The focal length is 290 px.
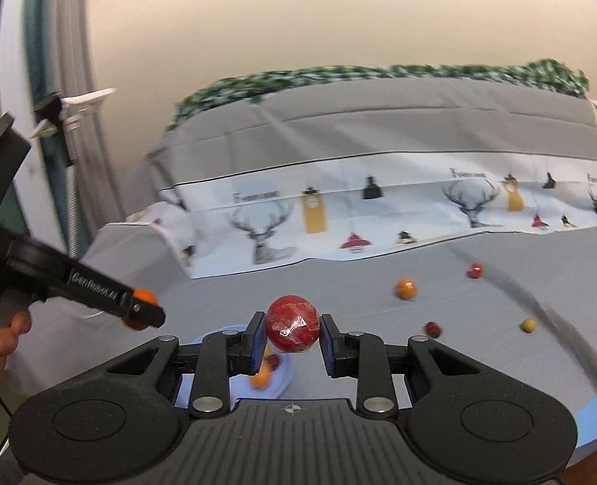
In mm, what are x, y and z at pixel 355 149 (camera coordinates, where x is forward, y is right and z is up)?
(736, 152, 246)

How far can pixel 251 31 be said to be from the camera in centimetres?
77.9

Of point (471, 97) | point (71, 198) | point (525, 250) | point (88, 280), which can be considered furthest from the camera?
point (71, 198)

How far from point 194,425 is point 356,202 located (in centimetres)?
75.9

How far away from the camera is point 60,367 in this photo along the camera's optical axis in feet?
0.993

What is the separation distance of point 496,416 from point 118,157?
1.337 m

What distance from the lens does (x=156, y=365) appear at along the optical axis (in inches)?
2.77

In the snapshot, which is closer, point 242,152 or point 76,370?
point 76,370

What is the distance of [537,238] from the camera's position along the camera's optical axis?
1.977ft

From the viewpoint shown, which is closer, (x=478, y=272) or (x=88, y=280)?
(x=88, y=280)

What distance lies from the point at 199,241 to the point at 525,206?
984 mm

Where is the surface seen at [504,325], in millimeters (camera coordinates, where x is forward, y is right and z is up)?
(406, 367, -144)

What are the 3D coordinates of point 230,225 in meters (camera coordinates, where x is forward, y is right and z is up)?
(0.806, -0.192, 0.048)

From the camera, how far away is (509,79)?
2.106 ft

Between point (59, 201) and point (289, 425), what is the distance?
121.9cm

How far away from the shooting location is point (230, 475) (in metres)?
0.036

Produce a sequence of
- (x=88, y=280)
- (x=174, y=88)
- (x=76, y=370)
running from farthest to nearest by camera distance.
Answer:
(x=174, y=88) → (x=76, y=370) → (x=88, y=280)

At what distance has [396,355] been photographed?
8.9 cm

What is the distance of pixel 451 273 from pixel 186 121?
858 mm

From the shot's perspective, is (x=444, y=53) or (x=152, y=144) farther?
(x=152, y=144)

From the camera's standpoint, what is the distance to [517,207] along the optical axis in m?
0.683

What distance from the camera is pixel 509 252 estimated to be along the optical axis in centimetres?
58.2

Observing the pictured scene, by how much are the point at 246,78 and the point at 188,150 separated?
300 mm
